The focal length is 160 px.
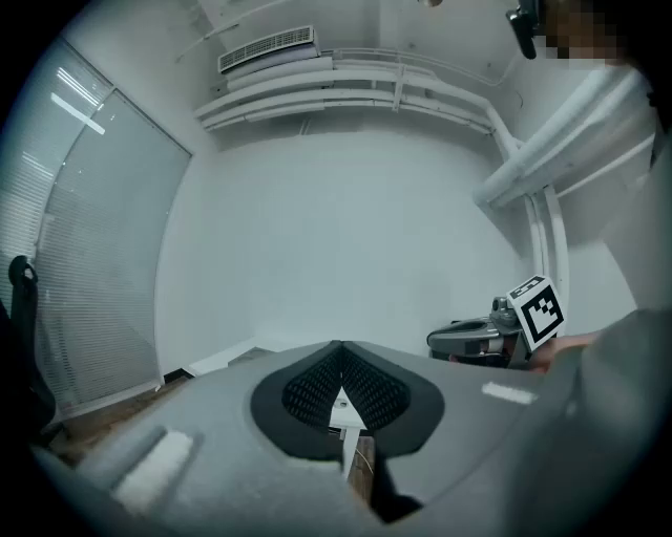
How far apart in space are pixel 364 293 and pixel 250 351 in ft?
2.538

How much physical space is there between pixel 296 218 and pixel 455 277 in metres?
1.251

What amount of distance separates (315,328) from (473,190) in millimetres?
1731

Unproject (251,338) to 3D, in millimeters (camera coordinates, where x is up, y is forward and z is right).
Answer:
(-527, 1016, -630)

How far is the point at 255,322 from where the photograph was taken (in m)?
1.083

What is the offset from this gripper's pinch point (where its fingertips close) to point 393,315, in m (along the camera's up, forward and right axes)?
(-0.274, 0.892, 0.362)

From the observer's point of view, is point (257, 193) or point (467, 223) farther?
point (257, 193)

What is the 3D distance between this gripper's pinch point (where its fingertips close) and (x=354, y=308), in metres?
0.955

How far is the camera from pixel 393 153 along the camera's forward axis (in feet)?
3.824

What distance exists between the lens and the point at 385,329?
994 mm

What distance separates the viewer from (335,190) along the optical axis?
1155 millimetres

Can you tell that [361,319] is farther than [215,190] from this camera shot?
No

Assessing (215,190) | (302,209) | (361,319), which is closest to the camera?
(361,319)

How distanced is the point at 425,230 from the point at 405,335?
758mm

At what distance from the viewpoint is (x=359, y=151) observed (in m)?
1.192

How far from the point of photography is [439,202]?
107.4 cm

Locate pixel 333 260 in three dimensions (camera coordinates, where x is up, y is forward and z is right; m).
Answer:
(0.039, 1.084, -0.031)

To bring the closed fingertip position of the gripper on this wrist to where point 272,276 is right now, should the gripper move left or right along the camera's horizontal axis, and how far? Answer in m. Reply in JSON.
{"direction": "left", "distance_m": 0.488}

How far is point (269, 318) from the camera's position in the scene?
1.078 meters

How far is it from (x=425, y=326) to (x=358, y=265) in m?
0.632

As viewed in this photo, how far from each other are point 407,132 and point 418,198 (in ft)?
2.562

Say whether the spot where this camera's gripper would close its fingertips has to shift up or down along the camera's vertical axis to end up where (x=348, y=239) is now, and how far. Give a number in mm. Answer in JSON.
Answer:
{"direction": "up", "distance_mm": 241}

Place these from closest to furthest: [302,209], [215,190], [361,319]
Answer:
[361,319], [302,209], [215,190]

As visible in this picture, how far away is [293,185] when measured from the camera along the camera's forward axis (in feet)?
3.928

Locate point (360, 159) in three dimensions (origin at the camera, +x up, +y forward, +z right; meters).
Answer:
(0.897, 1.178, 0.192)

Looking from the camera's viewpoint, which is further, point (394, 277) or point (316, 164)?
point (316, 164)

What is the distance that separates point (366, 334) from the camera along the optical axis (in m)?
1.003
